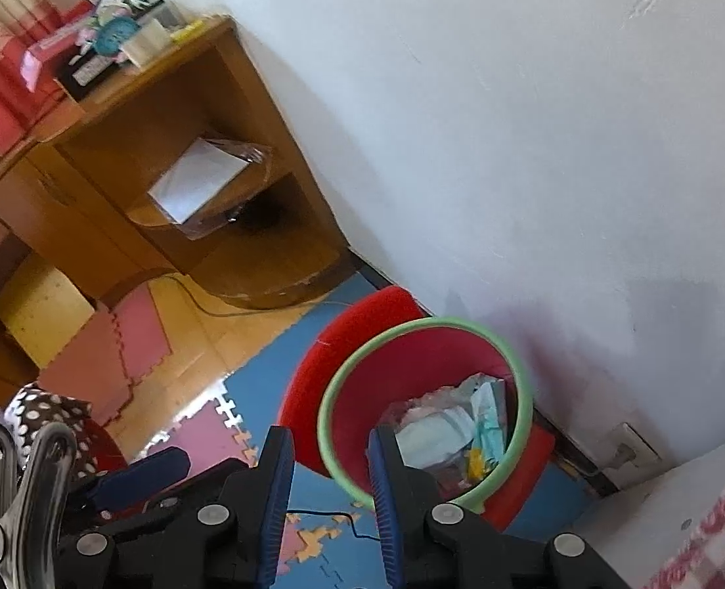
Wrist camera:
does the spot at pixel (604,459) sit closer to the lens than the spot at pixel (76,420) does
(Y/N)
Y
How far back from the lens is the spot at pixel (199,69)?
29.7 inches
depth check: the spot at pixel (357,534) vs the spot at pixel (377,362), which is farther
the spot at pixel (357,534)
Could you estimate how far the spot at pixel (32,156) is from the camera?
35.0 inches
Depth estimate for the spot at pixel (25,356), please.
58.7 inches
